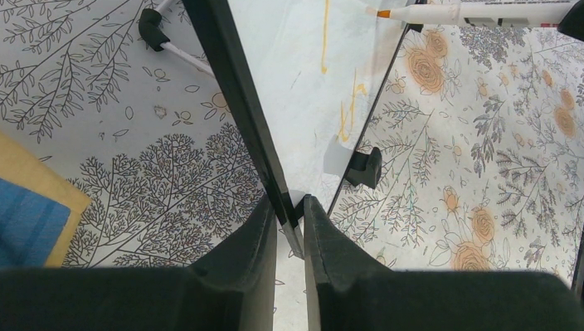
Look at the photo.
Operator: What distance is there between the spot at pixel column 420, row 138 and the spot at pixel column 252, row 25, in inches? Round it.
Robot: 10
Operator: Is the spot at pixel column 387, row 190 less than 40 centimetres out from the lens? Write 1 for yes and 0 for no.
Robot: 1
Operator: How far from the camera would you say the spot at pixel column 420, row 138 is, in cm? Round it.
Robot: 29
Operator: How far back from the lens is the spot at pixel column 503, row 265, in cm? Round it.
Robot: 29
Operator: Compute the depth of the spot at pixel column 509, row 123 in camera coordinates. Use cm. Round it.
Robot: 35
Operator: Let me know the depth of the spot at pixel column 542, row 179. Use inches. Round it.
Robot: 14
